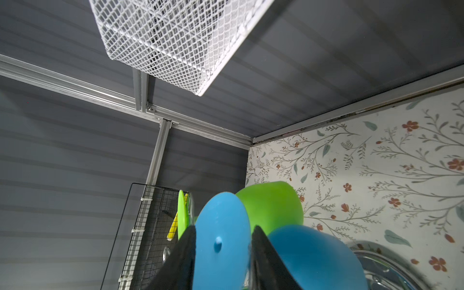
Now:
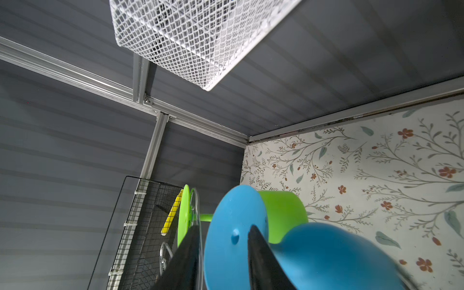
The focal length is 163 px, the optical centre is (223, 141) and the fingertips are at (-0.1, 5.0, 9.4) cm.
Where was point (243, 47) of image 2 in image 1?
[225, 52]
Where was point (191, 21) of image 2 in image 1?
[184, 30]
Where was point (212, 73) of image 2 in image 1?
[201, 78]
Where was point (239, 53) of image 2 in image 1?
[222, 58]
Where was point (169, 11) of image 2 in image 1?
[162, 23]
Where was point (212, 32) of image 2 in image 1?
[205, 40]
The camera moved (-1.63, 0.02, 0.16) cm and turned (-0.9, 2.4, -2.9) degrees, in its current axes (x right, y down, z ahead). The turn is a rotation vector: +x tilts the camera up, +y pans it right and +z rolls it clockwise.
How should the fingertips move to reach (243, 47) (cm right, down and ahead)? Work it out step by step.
Match in image 1: (225, 52)
Lens distortion: small
With the camera's turn undone = (225, 52) rotated by (0.9, -2.4, 2.9) degrees = (223, 49)
Parallax in x = 223 - 243 = -20 px
Pixels from centre = 223 - 223 = 0 px
Depth = (focal length * move right - pixels from centre * move ahead) / parallax = (163 * (-1.63) - 0 * 0.16) / (-20) = (-265.69 - 0) / (-20) = -265.69 / (-20) = 13.3 cm
Right of the camera ≈ 1.6 cm
Down from the camera ≈ -7.1 cm
Offset = (right, down, depth) - fingertips = (1.6, -7.1, 13.3) - (-0.1, 5.0, 9.4) = (1.7, -12.1, 3.9) cm
Would the fingertips close on that exact spot? no
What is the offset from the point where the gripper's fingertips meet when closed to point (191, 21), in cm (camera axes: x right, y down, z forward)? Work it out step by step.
Match in image 1: (184, 30)
Lens distortion: small
With the camera's turn undone = (184, 30) rotated by (0.9, -2.4, 2.9) degrees = (182, 23)
Parallax in x = 182 - 191 = -9 px, too small to triangulate
Estimated depth ≈ 12.8 cm
Right of the camera ≈ -2.5 cm
Down from the camera ≈ -8.8 cm
Offset = (right, down, depth) - fingertips = (-2.5, -8.8, 12.8) - (-0.1, 5.0, 9.4) = (-2.4, -13.8, 3.4) cm
Would the fingertips close on that exact spot? no
